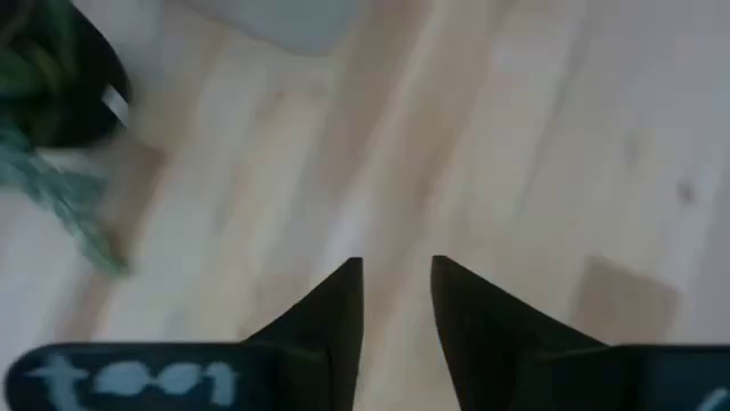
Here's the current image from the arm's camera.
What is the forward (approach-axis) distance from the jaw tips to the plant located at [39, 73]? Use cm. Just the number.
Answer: 10.6
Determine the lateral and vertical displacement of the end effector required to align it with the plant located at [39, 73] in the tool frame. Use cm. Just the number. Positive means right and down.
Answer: (-18.1, -5.7)
